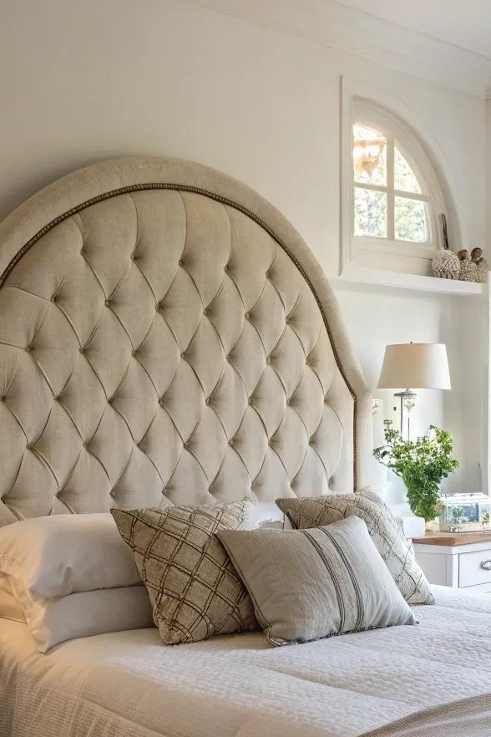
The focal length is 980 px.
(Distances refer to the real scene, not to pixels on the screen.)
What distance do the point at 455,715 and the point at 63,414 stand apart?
1702 millimetres

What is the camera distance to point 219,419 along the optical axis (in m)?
3.56

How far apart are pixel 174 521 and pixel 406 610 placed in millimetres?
719

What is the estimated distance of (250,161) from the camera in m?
3.94

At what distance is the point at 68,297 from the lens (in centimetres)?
318

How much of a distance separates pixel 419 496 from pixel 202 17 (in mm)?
2090

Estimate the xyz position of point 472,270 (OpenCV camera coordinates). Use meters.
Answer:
(1.07, -0.46, 4.68)

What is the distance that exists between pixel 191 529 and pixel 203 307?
1.03 meters

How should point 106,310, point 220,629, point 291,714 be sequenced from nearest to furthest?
point 291,714 → point 220,629 → point 106,310

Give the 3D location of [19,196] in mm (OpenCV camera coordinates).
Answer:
(-731, -552, 3252)

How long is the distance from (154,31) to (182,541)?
76.2 inches

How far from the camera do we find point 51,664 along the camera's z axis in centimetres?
247

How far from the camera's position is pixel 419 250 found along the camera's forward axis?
4689 millimetres

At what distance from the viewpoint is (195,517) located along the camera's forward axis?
284 cm

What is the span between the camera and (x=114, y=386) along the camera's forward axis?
3277 millimetres

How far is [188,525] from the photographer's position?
9.15 feet

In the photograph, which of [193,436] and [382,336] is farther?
[382,336]

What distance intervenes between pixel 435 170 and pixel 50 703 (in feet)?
10.8

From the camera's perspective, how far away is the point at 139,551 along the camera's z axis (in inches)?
107

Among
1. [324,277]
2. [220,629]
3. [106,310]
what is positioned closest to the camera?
[220,629]

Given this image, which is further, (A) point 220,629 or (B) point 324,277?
(B) point 324,277

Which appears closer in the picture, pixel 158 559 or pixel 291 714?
pixel 291 714

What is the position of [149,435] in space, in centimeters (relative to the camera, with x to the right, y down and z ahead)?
(-33, 23, 335)
